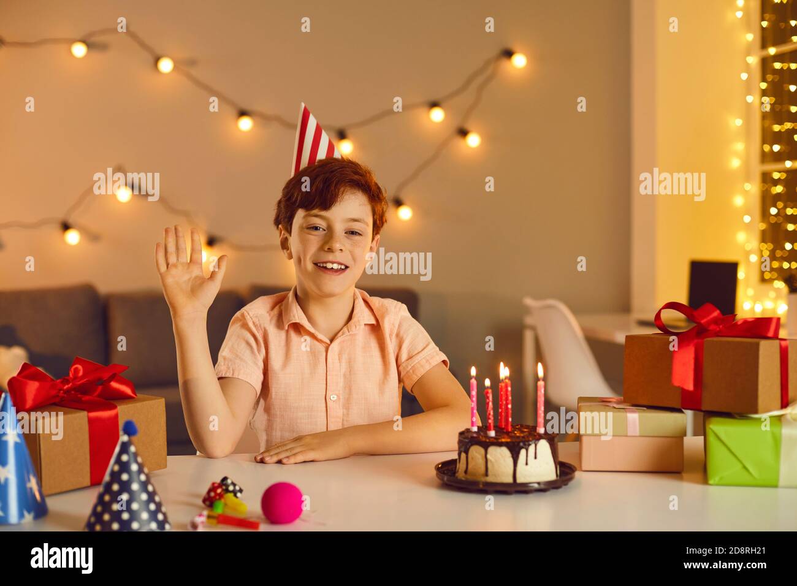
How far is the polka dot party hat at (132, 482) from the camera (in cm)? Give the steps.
Endpoints: (127, 419), (127, 531)
Actual span ~ 12.2 cm
Span in the image = 531 - 419 = 112 px
Focal length ~ 810 px
Distance = focal length * actual span / span in the image = 810 * 12.2 / 112 = 88.2 cm
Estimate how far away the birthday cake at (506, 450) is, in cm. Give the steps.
Endpoints: (457, 454), (558, 454)
Actual span ~ 13.4 cm
Span in the image = 558 - 457 = 101 px
Distance = focal length * actual span / span in the image = 810 * 13.4 / 101 = 107.5 cm
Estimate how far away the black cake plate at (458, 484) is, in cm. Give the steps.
Endpoints: (436, 476), (574, 478)
Actual span ~ 18.2 cm
Span in the image = sqrt((574 - 436)**2 + (478 - 476)**2) = 138 px
Distance = focal length * actual span / span in the image = 810 * 18.2 / 138 = 106.8 cm
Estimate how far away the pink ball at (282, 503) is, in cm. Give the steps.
Endpoints: (260, 503), (304, 503)
Actual span ~ 5.1 cm
Span in the image = 304 - 260 = 44 px
Distance = focal length * actual span / span in the image = 810 * 5.1 / 44 = 93.9 cm
